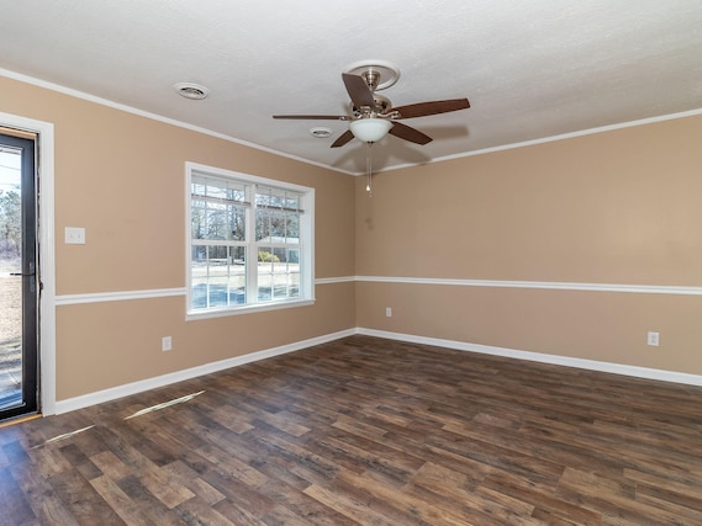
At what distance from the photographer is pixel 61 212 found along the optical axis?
282 centimetres

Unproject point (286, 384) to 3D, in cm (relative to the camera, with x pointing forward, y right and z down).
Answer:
(344, -59, 111)

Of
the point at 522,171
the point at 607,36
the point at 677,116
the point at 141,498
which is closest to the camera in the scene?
the point at 141,498

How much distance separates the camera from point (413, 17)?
6.66ft

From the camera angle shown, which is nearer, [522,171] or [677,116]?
[677,116]

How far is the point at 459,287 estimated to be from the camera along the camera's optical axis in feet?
15.7

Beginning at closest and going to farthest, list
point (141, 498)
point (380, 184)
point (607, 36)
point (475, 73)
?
point (141, 498) → point (607, 36) → point (475, 73) → point (380, 184)

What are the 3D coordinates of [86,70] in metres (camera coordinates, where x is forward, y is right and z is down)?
(2.57, -1.81, -1.32)

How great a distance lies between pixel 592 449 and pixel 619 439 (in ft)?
0.92

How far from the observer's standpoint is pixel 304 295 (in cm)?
505

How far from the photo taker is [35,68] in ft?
8.32

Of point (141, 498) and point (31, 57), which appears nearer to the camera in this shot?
point (141, 498)

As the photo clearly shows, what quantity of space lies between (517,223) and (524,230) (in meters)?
0.12

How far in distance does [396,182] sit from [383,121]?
9.51ft

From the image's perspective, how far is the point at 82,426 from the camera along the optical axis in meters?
2.58

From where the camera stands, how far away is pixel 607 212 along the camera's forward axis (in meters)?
3.83

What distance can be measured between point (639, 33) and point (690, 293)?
2.47 metres

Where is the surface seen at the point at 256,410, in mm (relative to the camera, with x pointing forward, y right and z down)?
(2863, -723, 1125)

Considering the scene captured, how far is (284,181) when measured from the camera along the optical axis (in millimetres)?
4608

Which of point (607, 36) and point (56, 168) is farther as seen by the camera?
point (56, 168)

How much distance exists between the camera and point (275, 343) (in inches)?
176

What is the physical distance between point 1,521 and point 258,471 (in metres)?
1.13

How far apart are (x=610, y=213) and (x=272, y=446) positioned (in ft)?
12.5
